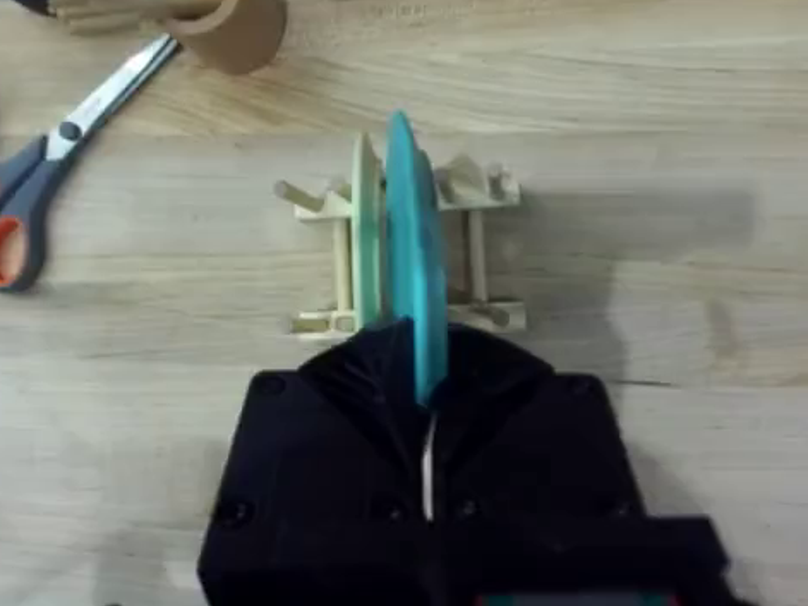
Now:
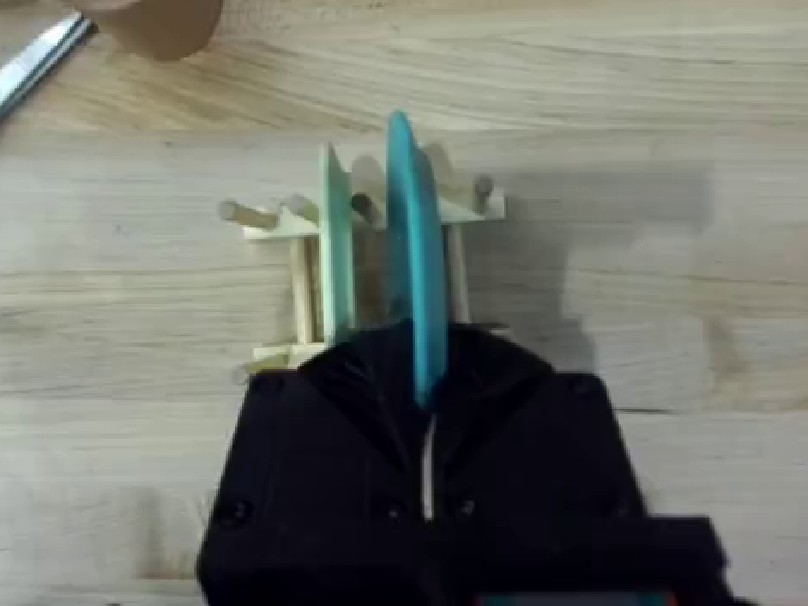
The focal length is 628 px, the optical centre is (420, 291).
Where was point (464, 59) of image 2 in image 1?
[491, 71]
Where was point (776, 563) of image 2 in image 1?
[771, 526]
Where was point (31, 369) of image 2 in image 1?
[120, 336]
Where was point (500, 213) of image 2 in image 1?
[514, 200]
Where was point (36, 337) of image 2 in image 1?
[125, 308]
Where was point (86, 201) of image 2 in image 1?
[169, 194]
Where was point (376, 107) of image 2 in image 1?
[413, 112]
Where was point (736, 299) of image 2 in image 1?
[736, 284]
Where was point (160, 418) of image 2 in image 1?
[225, 379]
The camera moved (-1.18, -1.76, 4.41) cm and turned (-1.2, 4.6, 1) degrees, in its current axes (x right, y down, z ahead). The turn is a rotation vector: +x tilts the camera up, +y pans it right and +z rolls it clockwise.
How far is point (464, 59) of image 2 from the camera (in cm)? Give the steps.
Same point in image 1: (491, 71)
Lens distortion: small
Corrected for the turn = (491, 71) rotated by (1.2, -4.6, -1) degrees = (437, 57)
Parallax in x = 437 - 464 = -27 px
Pixels from centre = 437 - 420 = 17 px
Depth = (focal length × move right - pixels from centre × move ahead) / parallax = (628 × (-1.18) - 17 × 4.41) / (-27) = (-741.04 - 74.97) / (-27) = -816.01 / (-27) = 30.2 cm
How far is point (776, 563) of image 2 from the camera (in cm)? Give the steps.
Same point in image 1: (771, 526)
Lens distortion: small
Corrected for the turn = (771, 526) rotated by (1.2, -4.6, -1) degrees = (709, 497)
Parallax in x = 709 - 776 = -67 px
Pixels from centre = 709 - 420 = 289 px
Depth = (focal length × move right - pixels from centre × move ahead) / parallax = (628 × (-1.18) - 289 × 4.41) / (-67) = (-741.04 - 1274.49) / (-67) = -2015.53 / (-67) = 30.1 cm
